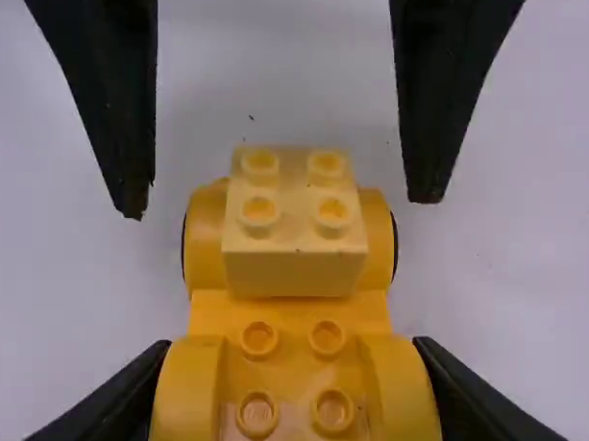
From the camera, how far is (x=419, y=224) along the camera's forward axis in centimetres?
14.2

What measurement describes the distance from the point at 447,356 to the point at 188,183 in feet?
0.36

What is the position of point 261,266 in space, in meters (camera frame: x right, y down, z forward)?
(-0.008, 0.011, 0.087)

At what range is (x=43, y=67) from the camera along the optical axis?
19.0cm

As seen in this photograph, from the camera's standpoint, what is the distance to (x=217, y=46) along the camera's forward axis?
0.21m

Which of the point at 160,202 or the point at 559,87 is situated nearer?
the point at 160,202

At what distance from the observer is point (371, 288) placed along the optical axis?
4.04 inches

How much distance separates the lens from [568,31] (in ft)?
0.82

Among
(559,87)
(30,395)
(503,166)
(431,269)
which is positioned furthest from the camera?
(559,87)

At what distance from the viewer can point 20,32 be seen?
0.689 feet

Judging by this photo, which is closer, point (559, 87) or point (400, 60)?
point (400, 60)

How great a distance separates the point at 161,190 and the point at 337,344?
92 mm

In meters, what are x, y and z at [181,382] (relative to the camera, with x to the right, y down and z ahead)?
(-0.022, 0.032, 0.074)

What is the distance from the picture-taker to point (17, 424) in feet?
0.31

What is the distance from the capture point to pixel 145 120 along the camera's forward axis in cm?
10.1

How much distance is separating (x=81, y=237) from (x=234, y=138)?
0.07 meters

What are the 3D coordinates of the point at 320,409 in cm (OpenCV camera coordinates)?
(0.6, 4.1, 8.1)

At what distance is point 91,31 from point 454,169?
0.14m

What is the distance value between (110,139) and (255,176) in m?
0.03

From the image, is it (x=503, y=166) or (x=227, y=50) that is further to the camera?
(x=227, y=50)

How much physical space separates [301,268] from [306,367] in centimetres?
2.3

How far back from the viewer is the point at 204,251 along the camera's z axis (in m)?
0.10

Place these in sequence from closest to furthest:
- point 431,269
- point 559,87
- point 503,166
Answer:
1. point 431,269
2. point 503,166
3. point 559,87
